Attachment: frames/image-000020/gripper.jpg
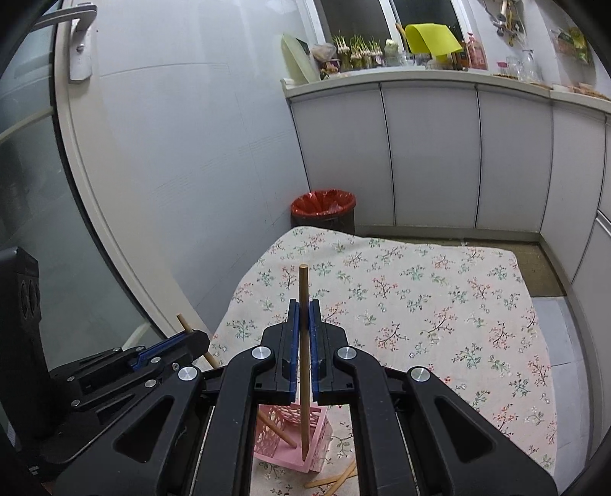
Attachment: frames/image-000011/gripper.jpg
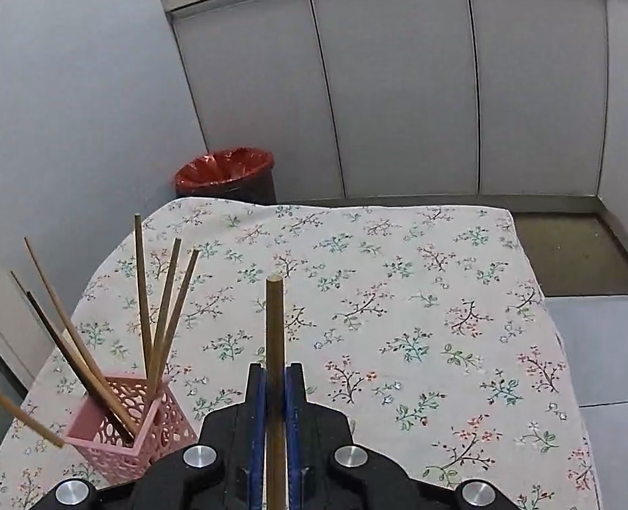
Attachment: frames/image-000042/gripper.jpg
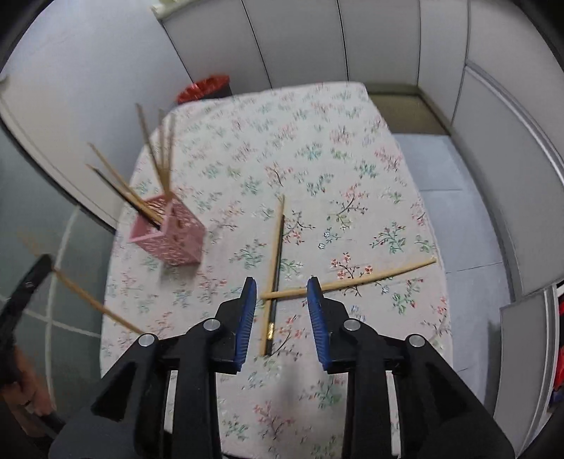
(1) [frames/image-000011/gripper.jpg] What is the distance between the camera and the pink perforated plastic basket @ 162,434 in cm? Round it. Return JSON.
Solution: {"answer_cm": 28}
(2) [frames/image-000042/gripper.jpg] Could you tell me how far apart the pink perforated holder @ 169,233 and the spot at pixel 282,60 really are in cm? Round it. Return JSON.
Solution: {"answer_cm": 100}
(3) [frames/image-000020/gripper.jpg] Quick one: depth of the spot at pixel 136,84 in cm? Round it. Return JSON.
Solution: {"answer_cm": 31}
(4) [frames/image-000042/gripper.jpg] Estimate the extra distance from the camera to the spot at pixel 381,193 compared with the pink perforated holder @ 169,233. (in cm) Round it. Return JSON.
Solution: {"answer_cm": 5}
